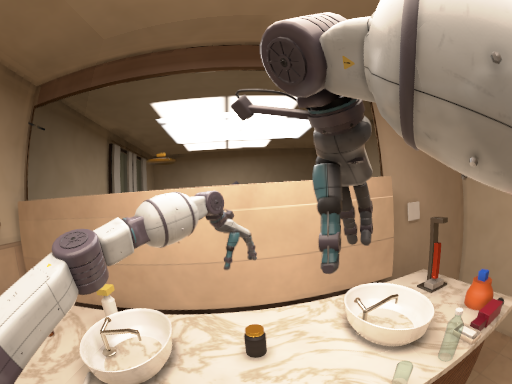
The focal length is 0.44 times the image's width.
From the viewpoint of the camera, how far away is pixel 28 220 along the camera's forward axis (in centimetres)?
106.3

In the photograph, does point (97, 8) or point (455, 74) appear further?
point (97, 8)

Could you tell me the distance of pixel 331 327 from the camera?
0.920m

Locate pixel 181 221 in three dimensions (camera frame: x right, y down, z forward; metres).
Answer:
(-0.195, 0.077, 0.565)

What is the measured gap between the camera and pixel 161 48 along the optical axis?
53.33 inches

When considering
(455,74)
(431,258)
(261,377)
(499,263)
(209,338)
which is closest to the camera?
(455,74)

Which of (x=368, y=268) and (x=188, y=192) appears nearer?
(x=188, y=192)

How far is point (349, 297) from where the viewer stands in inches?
40.73

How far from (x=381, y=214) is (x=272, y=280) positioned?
0.856 meters

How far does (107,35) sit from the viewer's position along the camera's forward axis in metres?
1.035

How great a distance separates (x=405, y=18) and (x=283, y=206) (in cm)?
123.7

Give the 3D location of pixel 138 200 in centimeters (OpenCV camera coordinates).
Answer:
(-68.5, 5.0, 119.3)

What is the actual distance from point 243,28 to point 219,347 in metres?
1.873

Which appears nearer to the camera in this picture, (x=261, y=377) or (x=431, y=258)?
(x=261, y=377)

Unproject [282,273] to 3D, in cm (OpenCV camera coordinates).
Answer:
(15.9, 48.8, 128.3)

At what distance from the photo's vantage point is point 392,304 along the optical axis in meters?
0.969

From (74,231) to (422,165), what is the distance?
90.18 inches

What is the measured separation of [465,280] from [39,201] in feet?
13.173

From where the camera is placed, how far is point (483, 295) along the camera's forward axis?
624mm

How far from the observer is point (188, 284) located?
3.981ft

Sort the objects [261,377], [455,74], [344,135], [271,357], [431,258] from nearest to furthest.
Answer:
[455,74] → [344,135] → [261,377] → [271,357] → [431,258]

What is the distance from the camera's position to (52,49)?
915 millimetres

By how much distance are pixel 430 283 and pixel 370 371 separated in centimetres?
80.9
